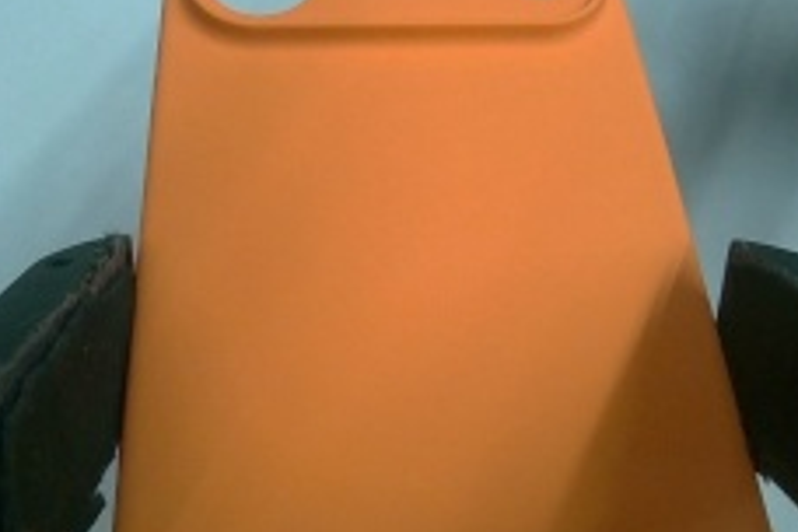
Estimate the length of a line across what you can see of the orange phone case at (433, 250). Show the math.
Actual size ≈ 6.5 cm
Opposite edges: (141, 250), (691, 250)
Apparent size = 691 − 141 = 550 px
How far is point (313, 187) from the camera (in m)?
0.092
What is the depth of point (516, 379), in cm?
8.2
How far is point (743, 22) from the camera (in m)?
0.293
